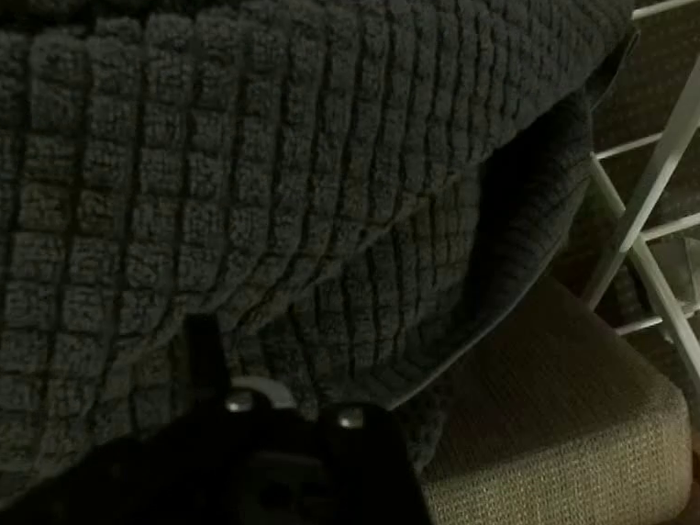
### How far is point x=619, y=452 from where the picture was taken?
About 47 cm from the camera.

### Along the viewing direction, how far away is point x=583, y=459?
I'd say 47 cm.

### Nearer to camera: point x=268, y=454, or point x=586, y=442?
I'd say point x=268, y=454.

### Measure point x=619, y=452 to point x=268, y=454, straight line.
I get 43 cm.

